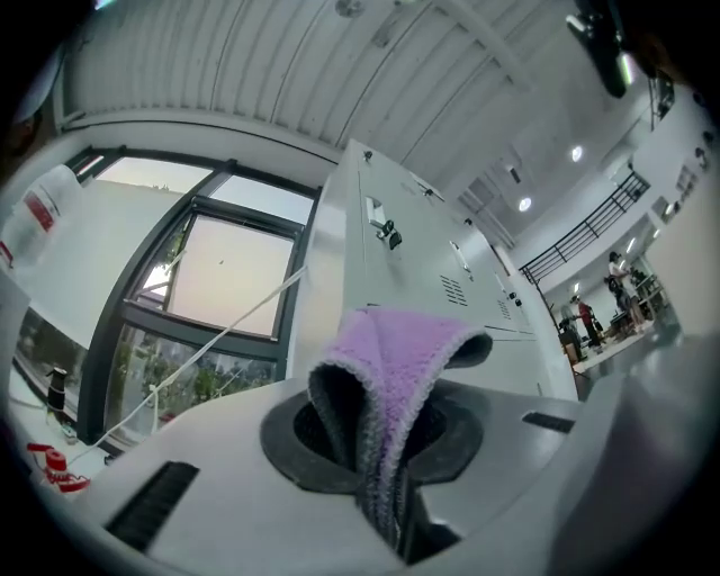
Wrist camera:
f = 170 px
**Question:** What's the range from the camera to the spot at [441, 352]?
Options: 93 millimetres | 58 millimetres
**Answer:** 58 millimetres

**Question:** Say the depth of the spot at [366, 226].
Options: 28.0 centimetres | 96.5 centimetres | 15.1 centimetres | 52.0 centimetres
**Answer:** 28.0 centimetres

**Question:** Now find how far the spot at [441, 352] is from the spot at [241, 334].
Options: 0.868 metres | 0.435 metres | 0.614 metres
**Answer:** 0.868 metres

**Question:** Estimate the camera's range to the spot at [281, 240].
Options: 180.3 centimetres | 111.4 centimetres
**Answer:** 111.4 centimetres

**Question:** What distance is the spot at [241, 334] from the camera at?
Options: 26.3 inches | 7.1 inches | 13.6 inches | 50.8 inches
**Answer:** 26.3 inches

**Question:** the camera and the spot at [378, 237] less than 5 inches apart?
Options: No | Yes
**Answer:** No

